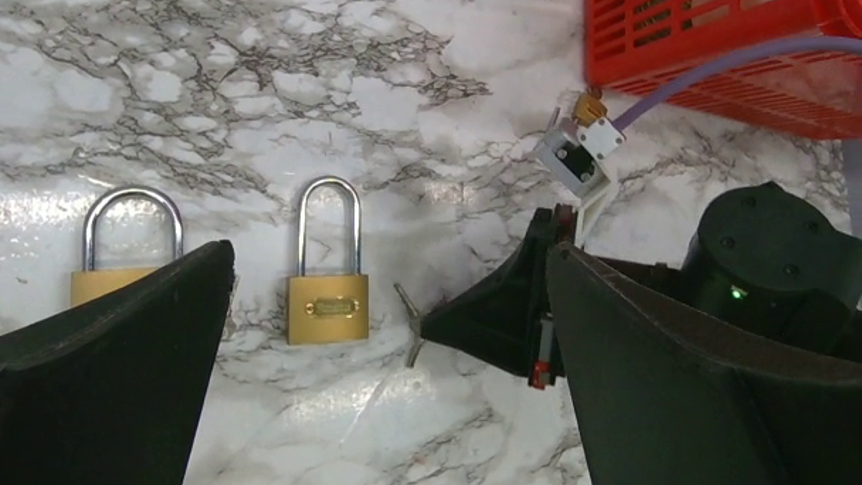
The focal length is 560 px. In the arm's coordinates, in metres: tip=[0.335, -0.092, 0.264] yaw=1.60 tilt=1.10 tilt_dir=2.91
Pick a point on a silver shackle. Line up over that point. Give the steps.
Silver shackle: at (126, 192)
Going straight down, the gripper lands at: (232, 263)
Offset right in the picture ≈ -0.066 m
Offset up in the picture ≈ 0.043 m
Picture right, in the arm's axes = (cos(yaw), sin(yaw)) = (cos(1.60), sin(1.60)) = (-0.029, 1.000)
Picture up, in the arm's axes = (-sin(yaw), cos(yaw)) = (-1.000, -0.029)
Move = offset right × picture right + offset up × picture up = -0.066 × (-0.029, 1.000) + 0.043 × (-1.000, -0.029) = (-0.041, -0.067) m
Target = tip + move = (0.335, -0.092) + (-0.041, -0.067) = (0.294, -0.159) m
Length of the move = √((-0.041)² + (-0.067)²) = 0.079 m
Already lined up (within 0.02 m)? 0.079 ≥ 0.02, so no
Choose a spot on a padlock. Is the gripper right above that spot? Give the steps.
Padlock: at (328, 305)
Going straight down, the gripper lands at: (232, 263)
Offset right in the picture ≈ 0.061 m
Offset up in the picture ≈ -0.029 m
Picture right, in the arm's axes = (cos(yaw), sin(yaw)) = (cos(1.60), sin(1.60)) = (-0.029, 1.000)
Picture up, in the arm's axes = (-sin(yaw), cos(yaw)) = (-1.000, -0.029)
Move = offset right × picture right + offset up × picture up = 0.061 × (-0.029, 1.000) + (-0.029) × (-1.000, -0.029) = (0.027, 0.062) m
Target = tip + move = (0.335, -0.092) + (0.027, 0.062) = (0.362, -0.030) m
Length of the move = √(0.027² + 0.062²) = 0.068 m
Lined up (within 0.02 m)? 0.068 ≥ 0.02, so no
